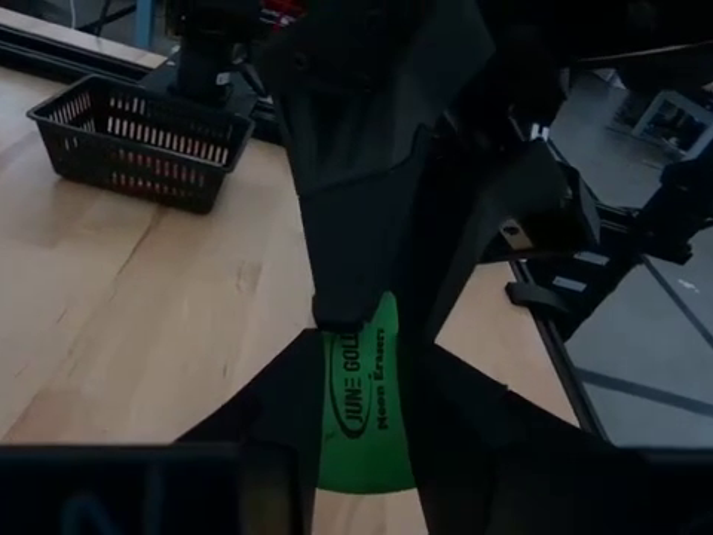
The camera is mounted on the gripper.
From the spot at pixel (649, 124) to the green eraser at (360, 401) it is 219 inches.
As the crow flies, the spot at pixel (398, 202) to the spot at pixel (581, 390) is 13 inches.
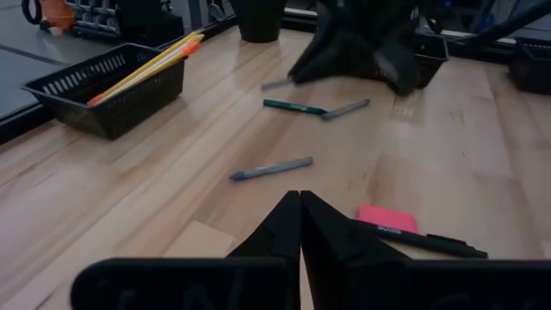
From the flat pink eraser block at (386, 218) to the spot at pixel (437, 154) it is 5 inches.
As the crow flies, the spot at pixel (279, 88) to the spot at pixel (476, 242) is 12 inches.
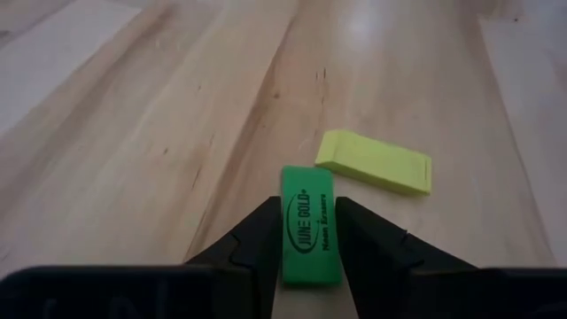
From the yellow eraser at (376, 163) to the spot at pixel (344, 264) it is 2 inches.
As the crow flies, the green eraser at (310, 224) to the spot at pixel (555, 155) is 6 inches.
